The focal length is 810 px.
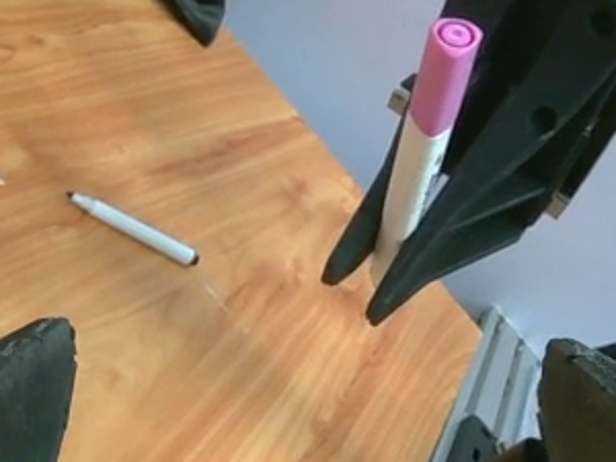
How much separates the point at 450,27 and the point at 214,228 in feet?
1.13

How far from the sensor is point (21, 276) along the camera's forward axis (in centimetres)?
37.4

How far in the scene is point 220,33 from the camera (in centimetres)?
72.3

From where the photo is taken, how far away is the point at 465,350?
0.68 m

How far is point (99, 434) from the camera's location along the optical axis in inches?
13.71

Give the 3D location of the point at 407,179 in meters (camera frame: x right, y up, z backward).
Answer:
(0.028, 0.014, -0.229)

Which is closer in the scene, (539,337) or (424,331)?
(424,331)

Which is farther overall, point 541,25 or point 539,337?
point 539,337

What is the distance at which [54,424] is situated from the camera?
0.14 metres

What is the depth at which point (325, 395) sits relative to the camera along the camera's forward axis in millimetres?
491

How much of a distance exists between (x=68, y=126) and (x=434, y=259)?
0.28m

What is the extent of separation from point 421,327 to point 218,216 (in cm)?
21.1

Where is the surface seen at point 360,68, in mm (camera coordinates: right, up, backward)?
(50, 154, -769)

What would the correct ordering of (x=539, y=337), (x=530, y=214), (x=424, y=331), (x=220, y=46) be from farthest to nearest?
1. (x=539, y=337)
2. (x=220, y=46)
3. (x=424, y=331)
4. (x=530, y=214)

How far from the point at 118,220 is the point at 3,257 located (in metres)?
0.08

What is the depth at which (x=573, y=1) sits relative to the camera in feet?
0.76

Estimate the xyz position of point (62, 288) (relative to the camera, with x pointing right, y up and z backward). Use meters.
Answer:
(-0.119, -0.028, -0.388)

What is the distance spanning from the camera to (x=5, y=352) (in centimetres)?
12.3

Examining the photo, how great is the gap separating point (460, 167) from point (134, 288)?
0.756ft

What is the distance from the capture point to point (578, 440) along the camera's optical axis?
0.13m

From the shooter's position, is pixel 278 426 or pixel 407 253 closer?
pixel 407 253

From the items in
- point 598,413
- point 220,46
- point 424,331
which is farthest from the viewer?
point 220,46

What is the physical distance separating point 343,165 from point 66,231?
0.40 m
